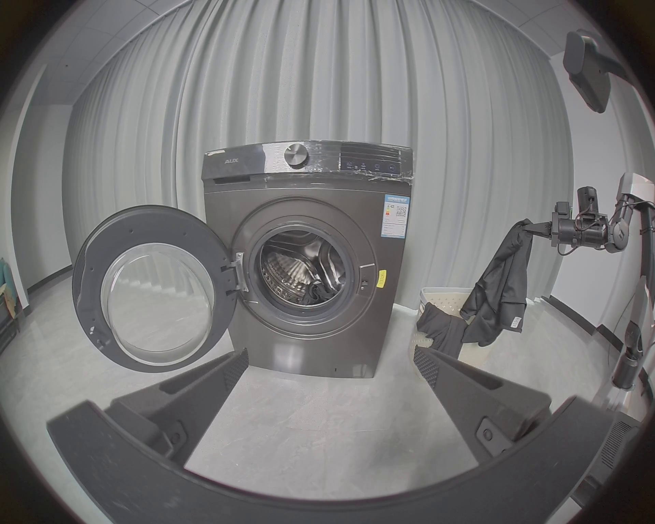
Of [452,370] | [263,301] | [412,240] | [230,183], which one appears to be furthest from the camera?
[412,240]

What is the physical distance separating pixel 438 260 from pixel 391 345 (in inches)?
25.31

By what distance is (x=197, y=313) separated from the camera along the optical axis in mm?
431

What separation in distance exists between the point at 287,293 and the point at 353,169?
48.1 cm

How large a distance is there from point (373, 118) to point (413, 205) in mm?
556

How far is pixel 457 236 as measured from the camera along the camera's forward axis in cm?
96.6

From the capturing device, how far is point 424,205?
96.9 centimetres

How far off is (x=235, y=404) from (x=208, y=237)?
63.1cm

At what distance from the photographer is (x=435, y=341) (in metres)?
0.517

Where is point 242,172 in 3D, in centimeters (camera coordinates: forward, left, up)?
(41.7, 22.8, 23.9)

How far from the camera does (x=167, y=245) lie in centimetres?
33.6

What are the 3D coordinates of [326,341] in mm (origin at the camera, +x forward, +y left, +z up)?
(602, 2, -286)

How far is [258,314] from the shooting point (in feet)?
1.939

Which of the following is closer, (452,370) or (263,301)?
(452,370)

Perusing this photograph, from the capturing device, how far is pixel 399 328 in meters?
1.007

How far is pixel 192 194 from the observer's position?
37.08 inches

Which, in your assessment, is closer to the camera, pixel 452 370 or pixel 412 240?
pixel 452 370

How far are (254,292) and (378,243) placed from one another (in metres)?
0.421

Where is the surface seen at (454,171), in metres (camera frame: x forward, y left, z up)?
(0.854, -0.767, 0.545)

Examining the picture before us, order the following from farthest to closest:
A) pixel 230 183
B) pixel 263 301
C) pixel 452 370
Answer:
pixel 263 301 > pixel 230 183 > pixel 452 370

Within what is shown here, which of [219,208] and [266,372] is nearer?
[219,208]

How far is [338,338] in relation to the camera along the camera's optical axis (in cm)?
59.4

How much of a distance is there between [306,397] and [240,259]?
0.586 metres
